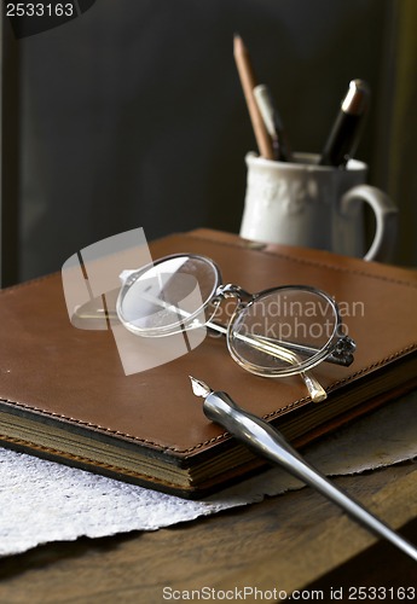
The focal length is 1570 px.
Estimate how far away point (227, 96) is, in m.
1.220
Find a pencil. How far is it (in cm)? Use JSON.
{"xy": [250, 98], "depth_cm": 103.9}
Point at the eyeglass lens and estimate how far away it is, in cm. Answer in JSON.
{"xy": [283, 331], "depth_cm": 78.7}
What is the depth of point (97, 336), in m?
0.796
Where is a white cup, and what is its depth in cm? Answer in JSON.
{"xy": [316, 207], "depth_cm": 100.1}
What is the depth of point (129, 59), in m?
1.199
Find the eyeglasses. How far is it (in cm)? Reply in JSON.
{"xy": [249, 324], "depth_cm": 78.8}
